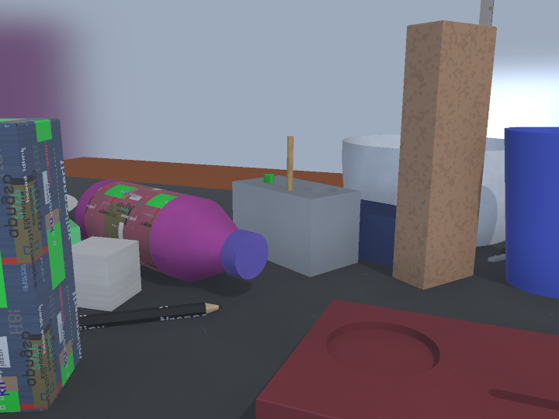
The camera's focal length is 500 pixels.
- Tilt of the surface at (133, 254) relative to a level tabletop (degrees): 90
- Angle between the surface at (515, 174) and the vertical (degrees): 6
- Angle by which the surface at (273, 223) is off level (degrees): 90
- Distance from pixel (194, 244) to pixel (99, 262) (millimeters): 58
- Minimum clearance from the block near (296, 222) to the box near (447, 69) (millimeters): 39
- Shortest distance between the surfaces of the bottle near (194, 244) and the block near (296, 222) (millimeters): 36
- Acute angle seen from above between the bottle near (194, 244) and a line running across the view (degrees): 41
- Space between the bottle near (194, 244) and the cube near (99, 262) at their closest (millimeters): 8
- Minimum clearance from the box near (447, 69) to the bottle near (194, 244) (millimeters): 95
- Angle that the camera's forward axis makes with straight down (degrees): 77
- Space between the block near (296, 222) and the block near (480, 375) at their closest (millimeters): 102
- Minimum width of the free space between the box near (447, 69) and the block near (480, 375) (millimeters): 97
